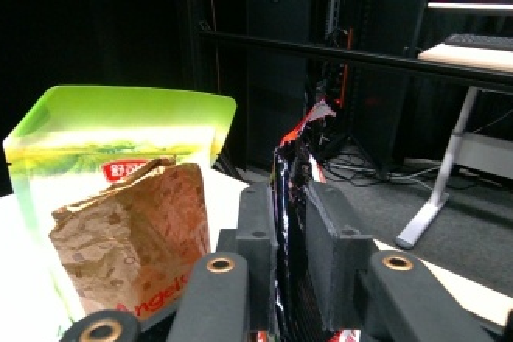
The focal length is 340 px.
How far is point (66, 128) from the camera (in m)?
0.226
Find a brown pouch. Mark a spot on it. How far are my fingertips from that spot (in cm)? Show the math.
Where the fingertips would meet: at (285, 206), depth ≈ 11.2 cm
Brown pouch: at (129, 235), depth ≈ 17.6 cm
Ahead = object depth - fingertip depth = 17.6 - 11.2 = 6.4 cm
Right of the fingertips ≈ -7.6 cm
Down from the fingertips ≈ 1.9 cm
Straight-line distance = √(ahead² + right² + down²) = √(6.4² + (-7.6)² + 1.9²) = 10.1 cm
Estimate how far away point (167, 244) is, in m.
0.194
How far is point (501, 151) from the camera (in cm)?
138.8
